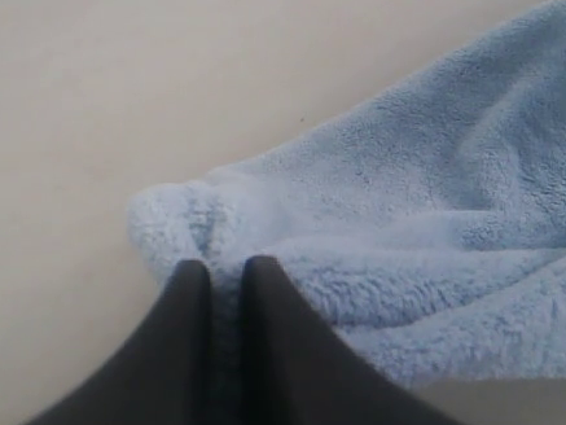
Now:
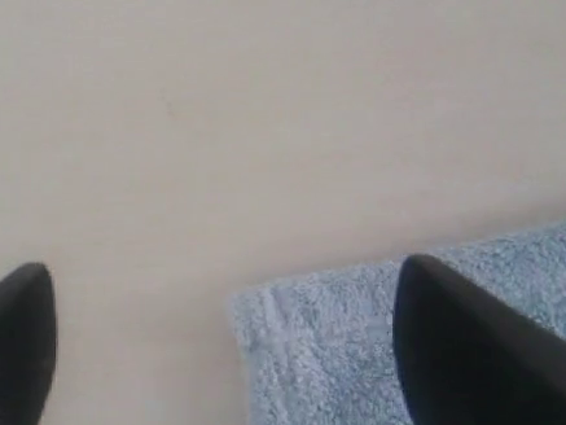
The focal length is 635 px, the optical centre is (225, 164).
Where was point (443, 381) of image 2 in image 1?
on the gripper
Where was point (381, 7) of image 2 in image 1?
out of view
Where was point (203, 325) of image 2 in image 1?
out of view
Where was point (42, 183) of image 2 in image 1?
out of view
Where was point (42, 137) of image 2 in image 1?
out of view
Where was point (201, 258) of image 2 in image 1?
out of view
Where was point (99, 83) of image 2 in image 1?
out of view
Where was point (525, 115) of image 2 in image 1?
out of view
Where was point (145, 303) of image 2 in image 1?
out of view
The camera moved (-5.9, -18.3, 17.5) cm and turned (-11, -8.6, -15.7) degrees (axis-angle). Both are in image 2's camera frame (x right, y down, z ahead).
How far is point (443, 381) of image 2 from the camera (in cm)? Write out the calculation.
Match in image 1: it moves with the camera, so can't triangulate
Depth by eye ≈ 10.1 cm
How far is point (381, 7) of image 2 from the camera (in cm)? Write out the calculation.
Match in image 1: out of view, so can't triangulate
Depth by eye ≈ 27.6 cm
